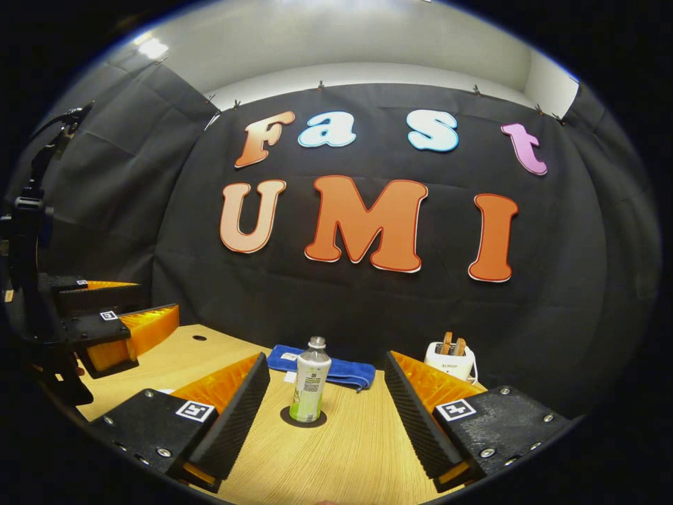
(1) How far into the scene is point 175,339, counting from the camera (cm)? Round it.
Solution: 55 cm or so.
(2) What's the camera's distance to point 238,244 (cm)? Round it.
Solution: Around 71 cm.
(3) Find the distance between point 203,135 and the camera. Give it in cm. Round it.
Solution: The depth is 89 cm.
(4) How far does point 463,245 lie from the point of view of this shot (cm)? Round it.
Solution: Maybe 57 cm.
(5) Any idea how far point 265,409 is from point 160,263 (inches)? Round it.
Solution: Roughly 30 in in a straight line.
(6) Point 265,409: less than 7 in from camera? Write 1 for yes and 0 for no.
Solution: 0
